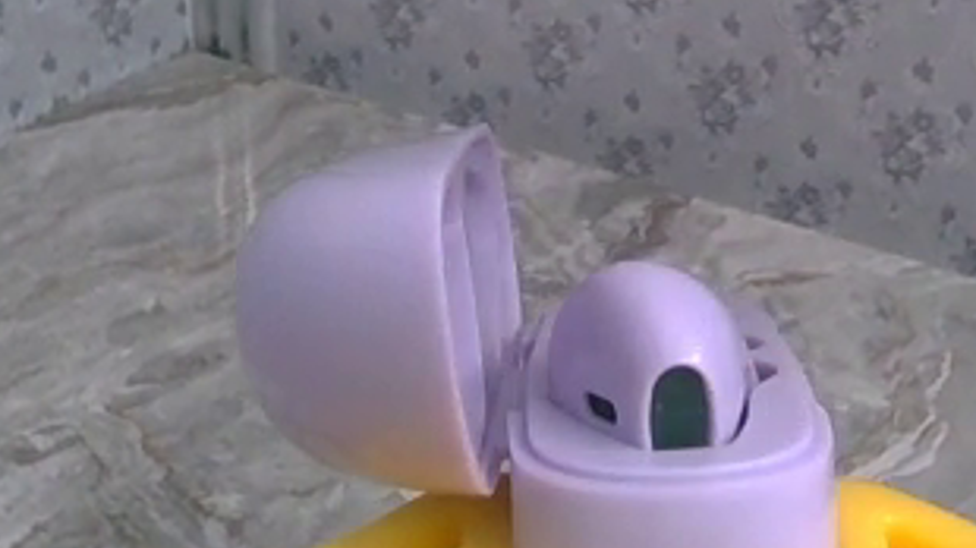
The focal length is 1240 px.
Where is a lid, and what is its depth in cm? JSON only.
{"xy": [376, 310], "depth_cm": 7.3}
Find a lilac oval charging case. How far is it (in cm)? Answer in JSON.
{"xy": [650, 420], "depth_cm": 7.3}
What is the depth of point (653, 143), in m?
0.802
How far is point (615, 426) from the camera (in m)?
0.075
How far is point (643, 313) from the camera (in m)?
0.076
